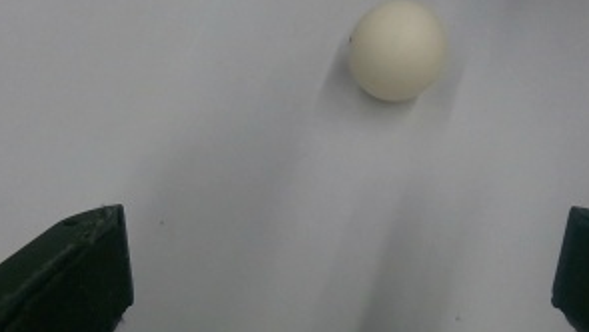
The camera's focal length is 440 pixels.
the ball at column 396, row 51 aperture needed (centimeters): 4
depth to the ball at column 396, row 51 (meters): 0.17
